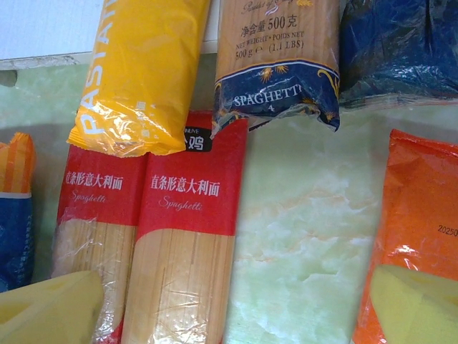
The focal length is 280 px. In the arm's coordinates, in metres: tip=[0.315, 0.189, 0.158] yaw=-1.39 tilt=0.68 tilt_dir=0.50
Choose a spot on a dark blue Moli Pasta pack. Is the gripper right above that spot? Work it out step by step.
Dark blue Moli Pasta pack: at (399, 43)
Spot straight below the gripper: (279, 250)
Error right in the image ≈ 0.075 m
Error up in the image ≈ 0.104 m
Image right, in the arm's axes = (cos(yaw), sin(yaw)) = (cos(-1.39), sin(-1.39)) = (0.180, -0.984)
Image up, in the arm's axes = (-sin(yaw), cos(yaw)) = (0.984, 0.180)
Move = error right × image right + error up × image up = 0.075 × (0.180, -0.984) + 0.104 × (0.984, 0.180) = (0.116, -0.055) m
Target = tip + move = (0.315, 0.189) + (0.116, -0.055) = (0.431, 0.134) m
Length of the move = √(0.116² + (-0.055)²) = 0.128 m
Lined up (within 0.02 m)? 0.128 ≥ 0.02, so no
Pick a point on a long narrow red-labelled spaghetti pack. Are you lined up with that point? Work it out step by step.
Long narrow red-labelled spaghetti pack: at (182, 264)
Spot straight below the gripper: (279, 250)
Error right in the image ≈ -0.075 m
Error up in the image ≈ -0.009 m
Image right, in the arm's axes = (cos(yaw), sin(yaw)) = (cos(-1.39), sin(-1.39)) = (0.180, -0.984)
Image up, in the arm's axes = (-sin(yaw), cos(yaw)) = (0.984, 0.180)
Move = error right × image right + error up × image up = -0.075 × (0.180, -0.984) + (-0.009) × (0.984, 0.180) = (-0.022, 0.072) m
Target = tip + move = (0.315, 0.189) + (-0.022, 0.072) = (0.293, 0.261) m
Length of the move = √((-0.022)² + 0.072²) = 0.075 m
Lined up (within 0.02 m)? 0.075 ≥ 0.02, so no
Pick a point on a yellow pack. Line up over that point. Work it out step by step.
Yellow pack: at (139, 87)
Spot straight below the gripper: (279, 250)
Error right in the image ≈ -0.071 m
Error up in the image ≈ 0.106 m
Image right, in the arm's axes = (cos(yaw), sin(yaw)) = (cos(-1.39), sin(-1.39)) = (0.180, -0.984)
Image up, in the arm's axes = (-sin(yaw), cos(yaw)) = (0.984, 0.180)
Move = error right × image right + error up × image up = -0.071 × (0.180, -0.984) + 0.106 × (0.984, 0.180) = (0.092, 0.089) m
Target = tip + move = (0.315, 0.189) + (0.092, 0.089) = (0.407, 0.278) m
Length of the move = √(0.092² + 0.089²) = 0.128 m
Lined up before the move (within 0.02 m)? 0.128 ≥ 0.02, so no
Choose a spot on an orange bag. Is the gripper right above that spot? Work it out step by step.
Orange bag: at (417, 236)
Spot straight below the gripper: (279, 250)
Error right in the image ≈ 0.091 m
Error up in the image ≈ 0.010 m
Image right, in the arm's axes = (cos(yaw), sin(yaw)) = (cos(-1.39), sin(-1.39)) = (0.180, -0.984)
Image up, in the arm's axes = (-sin(yaw), cos(yaw)) = (0.984, 0.180)
Move = error right × image right + error up × image up = 0.091 × (0.180, -0.984) + 0.010 × (0.984, 0.180) = (0.026, -0.088) m
Target = tip + move = (0.315, 0.189) + (0.026, -0.088) = (0.341, 0.101) m
Length of the move = √(0.026² + (-0.088)²) = 0.092 m
Lined up (within 0.02 m)? 0.092 ≥ 0.02, so no
